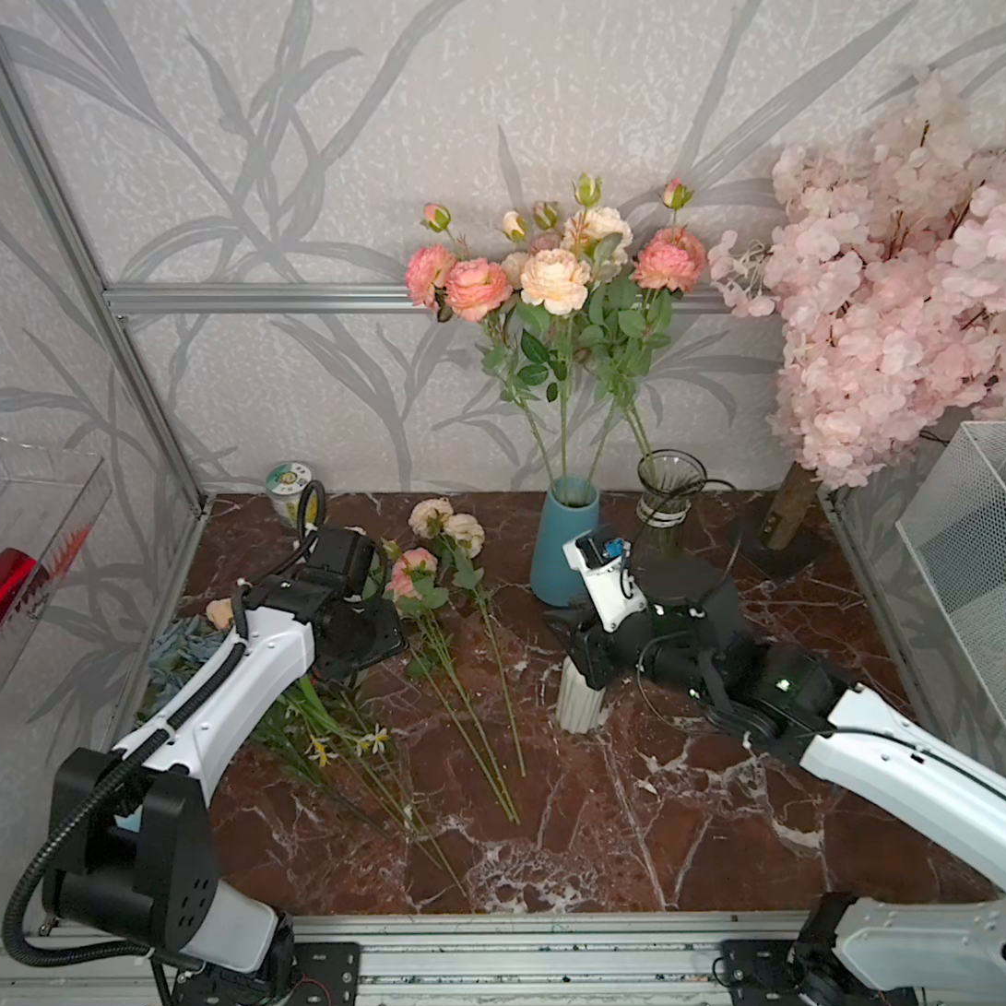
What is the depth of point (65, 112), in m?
0.80
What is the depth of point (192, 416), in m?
1.13
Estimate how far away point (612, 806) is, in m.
0.88
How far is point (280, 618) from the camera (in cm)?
58.6
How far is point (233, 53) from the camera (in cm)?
76.0
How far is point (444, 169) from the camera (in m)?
0.85
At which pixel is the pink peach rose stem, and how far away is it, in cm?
(442, 277), 80.0 cm
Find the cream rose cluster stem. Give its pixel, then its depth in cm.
(564, 283), 71.6 cm
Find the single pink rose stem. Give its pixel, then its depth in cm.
(670, 262), 78.8 cm
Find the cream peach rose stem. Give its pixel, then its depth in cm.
(627, 345), 85.7 cm
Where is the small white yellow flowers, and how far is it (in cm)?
(315, 752), 85.4 cm
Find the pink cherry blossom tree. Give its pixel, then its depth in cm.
(954, 245), 58.9 cm
